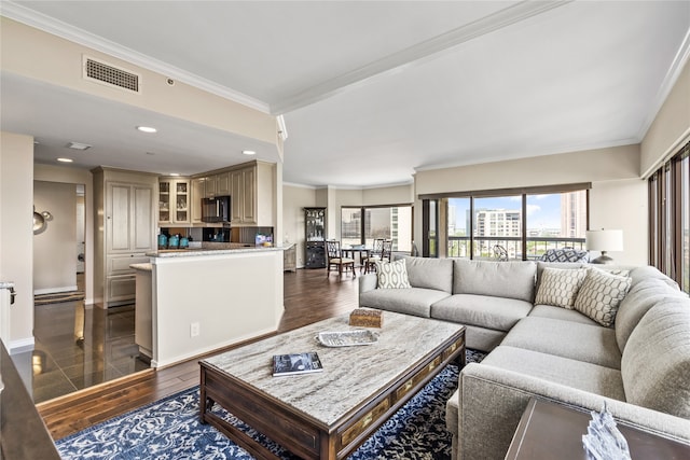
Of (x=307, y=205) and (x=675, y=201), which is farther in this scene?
(x=307, y=205)

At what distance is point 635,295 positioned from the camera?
2.24 meters

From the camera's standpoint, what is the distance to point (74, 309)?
492 centimetres

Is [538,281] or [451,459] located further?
[538,281]

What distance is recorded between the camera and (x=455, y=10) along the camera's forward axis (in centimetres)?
200

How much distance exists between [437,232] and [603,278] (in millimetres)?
4494

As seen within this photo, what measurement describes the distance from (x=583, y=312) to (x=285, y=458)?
2.68m

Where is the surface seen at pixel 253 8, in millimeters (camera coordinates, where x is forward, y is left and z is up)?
(1956, 553, 1349)

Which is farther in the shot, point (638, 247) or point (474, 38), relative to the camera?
point (638, 247)

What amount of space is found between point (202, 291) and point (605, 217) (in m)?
5.94

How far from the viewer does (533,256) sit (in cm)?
612

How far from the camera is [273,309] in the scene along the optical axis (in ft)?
12.8

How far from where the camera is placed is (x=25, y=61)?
6.44ft

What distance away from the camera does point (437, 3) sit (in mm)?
1940

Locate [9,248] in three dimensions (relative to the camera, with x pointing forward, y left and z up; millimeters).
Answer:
(3295, 3435, -187)

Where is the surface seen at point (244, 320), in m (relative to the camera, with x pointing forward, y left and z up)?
(3.56, 1.11, -1.00)

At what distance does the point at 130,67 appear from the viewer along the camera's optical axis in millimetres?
2395

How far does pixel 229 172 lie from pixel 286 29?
3253 mm

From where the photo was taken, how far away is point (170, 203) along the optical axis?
19.1 feet

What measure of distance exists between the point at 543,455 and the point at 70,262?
8.21 meters

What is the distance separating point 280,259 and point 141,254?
2.72m

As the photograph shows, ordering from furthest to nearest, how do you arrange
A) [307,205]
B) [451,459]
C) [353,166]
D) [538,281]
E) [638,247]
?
[307,205]
[353,166]
[638,247]
[538,281]
[451,459]

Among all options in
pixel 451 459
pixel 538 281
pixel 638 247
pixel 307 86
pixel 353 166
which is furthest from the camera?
pixel 353 166
